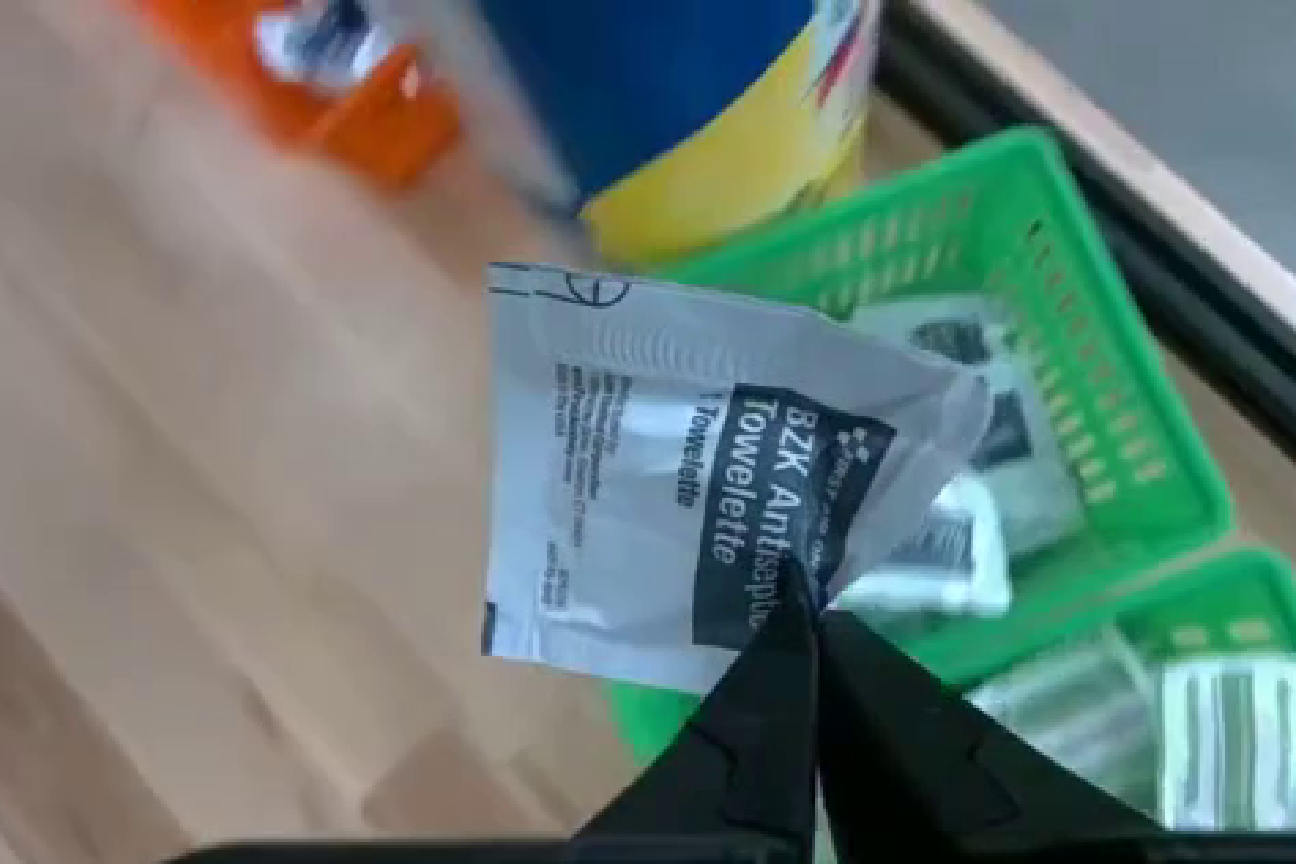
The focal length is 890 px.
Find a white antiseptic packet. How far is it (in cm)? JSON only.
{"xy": [731, 438], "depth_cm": 10.5}
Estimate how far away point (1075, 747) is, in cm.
20.5
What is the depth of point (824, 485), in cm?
10.6
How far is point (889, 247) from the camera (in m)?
0.245
